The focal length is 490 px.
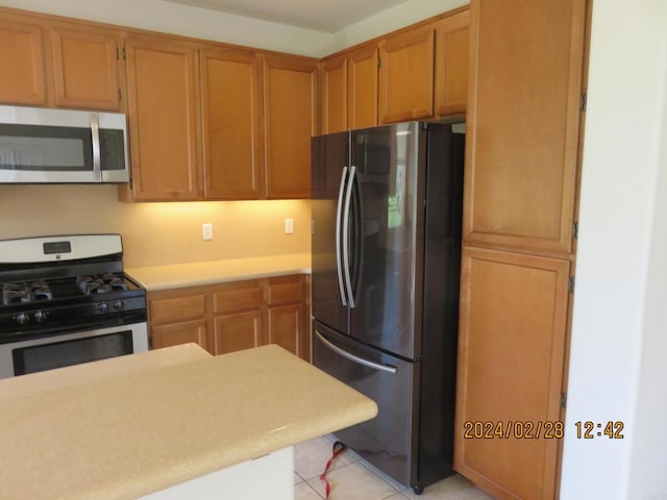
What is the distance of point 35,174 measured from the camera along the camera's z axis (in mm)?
2477

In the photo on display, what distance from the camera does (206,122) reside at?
2969 millimetres

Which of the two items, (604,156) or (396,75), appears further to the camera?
(396,75)

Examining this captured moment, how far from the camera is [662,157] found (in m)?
1.48

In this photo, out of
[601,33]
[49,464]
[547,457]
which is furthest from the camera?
[547,457]

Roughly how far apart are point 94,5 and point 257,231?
1687 mm

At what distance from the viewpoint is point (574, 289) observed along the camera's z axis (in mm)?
1728

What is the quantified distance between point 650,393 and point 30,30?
3101mm

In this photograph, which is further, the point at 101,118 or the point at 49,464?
the point at 101,118

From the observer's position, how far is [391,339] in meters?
2.25

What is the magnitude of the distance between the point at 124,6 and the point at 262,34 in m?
0.89

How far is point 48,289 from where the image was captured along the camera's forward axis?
2.58m

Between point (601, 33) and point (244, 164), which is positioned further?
point (244, 164)

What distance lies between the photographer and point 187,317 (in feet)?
9.16

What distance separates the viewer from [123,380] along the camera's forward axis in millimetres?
983

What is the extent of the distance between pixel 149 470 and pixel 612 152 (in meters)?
1.58

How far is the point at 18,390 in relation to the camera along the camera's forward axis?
120cm

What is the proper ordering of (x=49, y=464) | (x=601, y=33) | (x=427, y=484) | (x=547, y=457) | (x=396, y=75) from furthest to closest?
(x=396, y=75)
(x=427, y=484)
(x=547, y=457)
(x=601, y=33)
(x=49, y=464)

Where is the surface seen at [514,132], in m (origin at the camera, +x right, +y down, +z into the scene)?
(0.69, -0.45, 1.89)

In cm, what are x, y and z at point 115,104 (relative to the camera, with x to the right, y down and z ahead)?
(-119, -79, 268)

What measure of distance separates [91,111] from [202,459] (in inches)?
94.6

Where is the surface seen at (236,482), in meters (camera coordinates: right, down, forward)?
(-0.18, 0.44, 0.93)

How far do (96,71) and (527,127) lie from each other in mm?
2186
